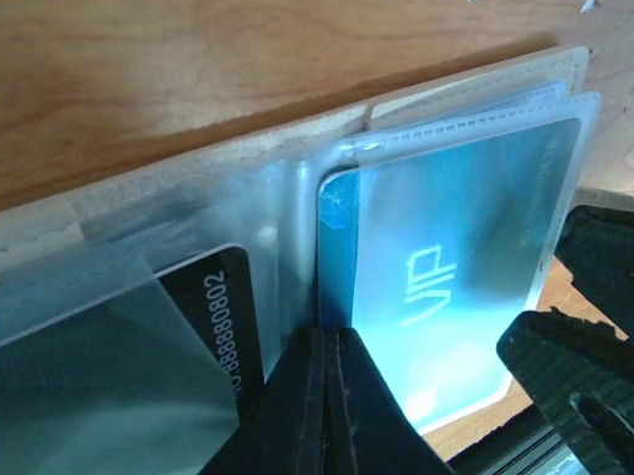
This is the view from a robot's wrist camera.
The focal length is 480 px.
Judging sizes from this photo as if everything were the same distance away, would you overestimate or underestimate the size of the black card near 211,291 relative to the blue credit card near 433,241?
Overestimate.
If you set aside whichever of the blue credit card near 433,241 and the black card near 211,291 is farther from the camera, is the black card near 211,291 what remains?
Yes.
Which side of the black card near 211,291 needs a block so the blue credit card near 433,241 can't slide sideways into it, right or left, from the camera's view?
Right.
Looking at this photo, which side of the black card near 211,291 holds the blue credit card near 433,241, left or right?
Right.
